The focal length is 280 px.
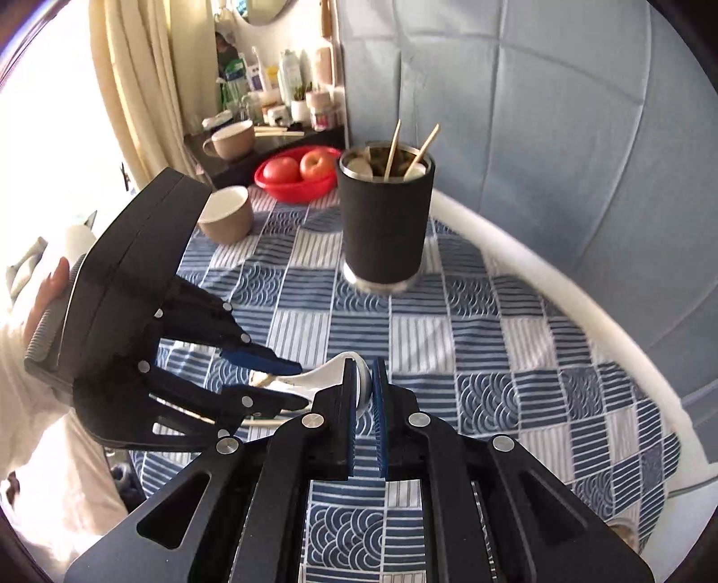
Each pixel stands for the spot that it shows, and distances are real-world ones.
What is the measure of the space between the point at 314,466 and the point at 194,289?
15.3 cm

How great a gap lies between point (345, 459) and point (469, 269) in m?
0.37

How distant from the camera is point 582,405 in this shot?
242mm

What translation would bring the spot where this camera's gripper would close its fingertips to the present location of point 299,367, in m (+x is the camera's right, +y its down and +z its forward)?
(-0.044, 0.014, 0.067)

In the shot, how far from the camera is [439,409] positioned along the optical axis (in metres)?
0.27

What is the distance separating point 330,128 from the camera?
585 mm

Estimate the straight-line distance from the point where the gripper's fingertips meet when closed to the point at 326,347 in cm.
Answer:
19.5

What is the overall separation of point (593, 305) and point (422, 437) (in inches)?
17.09

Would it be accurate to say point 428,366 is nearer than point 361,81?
Yes

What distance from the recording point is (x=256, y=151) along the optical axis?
539mm

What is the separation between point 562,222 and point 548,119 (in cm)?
15.1

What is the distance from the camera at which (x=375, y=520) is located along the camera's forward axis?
200 mm

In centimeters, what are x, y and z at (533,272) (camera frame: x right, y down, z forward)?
(27.8, -4.0, 37.4)

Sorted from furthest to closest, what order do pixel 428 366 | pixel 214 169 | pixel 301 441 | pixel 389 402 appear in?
pixel 214 169, pixel 428 366, pixel 389 402, pixel 301 441

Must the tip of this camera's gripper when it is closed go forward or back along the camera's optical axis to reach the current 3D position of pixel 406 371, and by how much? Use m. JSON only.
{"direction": "forward", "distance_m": 0.167}

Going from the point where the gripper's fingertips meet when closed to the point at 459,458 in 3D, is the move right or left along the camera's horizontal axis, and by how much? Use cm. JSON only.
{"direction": "right", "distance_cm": 2.6}

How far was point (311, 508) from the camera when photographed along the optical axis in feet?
0.69

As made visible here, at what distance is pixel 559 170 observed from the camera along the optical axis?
270mm

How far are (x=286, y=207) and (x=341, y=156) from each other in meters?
0.25

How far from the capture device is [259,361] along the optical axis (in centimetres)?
17.7

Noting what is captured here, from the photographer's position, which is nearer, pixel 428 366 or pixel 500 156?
pixel 428 366

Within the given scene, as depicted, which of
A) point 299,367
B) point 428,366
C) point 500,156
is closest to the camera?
point 299,367

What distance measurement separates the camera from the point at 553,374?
0.27 meters

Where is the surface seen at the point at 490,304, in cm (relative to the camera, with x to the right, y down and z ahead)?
(17.9, 0.9, 34.3)

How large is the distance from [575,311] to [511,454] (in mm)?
393

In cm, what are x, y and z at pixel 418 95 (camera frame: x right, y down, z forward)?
(10.6, -35.6, 38.3)
